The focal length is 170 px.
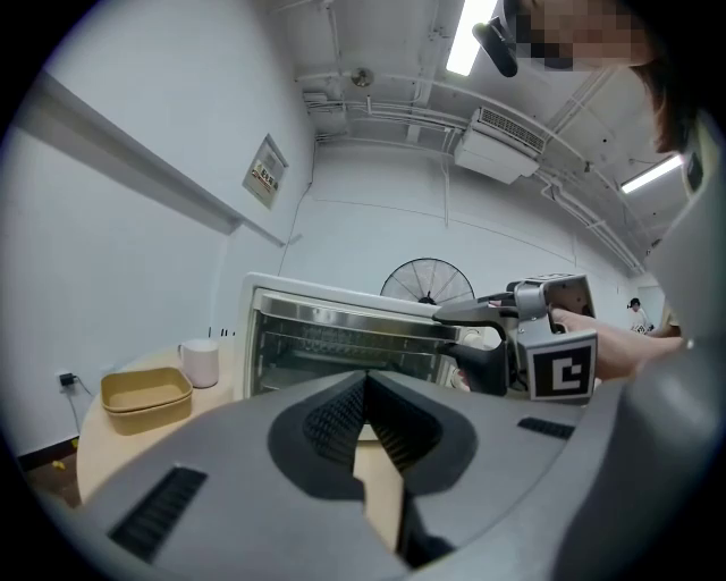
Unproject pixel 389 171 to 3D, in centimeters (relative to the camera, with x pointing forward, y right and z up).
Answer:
(185.9, 31.8, 146.4)

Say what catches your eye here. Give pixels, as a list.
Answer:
- oven [339, 339]

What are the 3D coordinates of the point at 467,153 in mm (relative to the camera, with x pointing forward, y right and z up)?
(1464, 1186, 1559)

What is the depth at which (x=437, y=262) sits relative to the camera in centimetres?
129.1

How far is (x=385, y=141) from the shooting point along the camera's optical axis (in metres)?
1.762

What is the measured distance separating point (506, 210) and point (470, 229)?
2.486 ft

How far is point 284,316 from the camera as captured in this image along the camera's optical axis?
0.209 metres

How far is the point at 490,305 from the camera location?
0.530ft

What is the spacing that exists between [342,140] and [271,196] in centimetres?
136.6

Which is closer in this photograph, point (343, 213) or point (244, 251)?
point (244, 251)

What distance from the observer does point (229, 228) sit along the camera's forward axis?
107.0 cm

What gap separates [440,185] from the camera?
1.840 meters

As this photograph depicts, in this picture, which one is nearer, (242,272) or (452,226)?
(242,272)

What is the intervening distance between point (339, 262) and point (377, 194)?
0.928 m

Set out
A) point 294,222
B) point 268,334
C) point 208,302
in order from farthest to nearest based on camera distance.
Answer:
point 294,222 > point 208,302 > point 268,334

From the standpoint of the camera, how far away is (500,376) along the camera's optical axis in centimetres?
13.4

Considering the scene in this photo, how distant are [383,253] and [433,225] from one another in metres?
0.687

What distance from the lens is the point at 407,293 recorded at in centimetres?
132.1
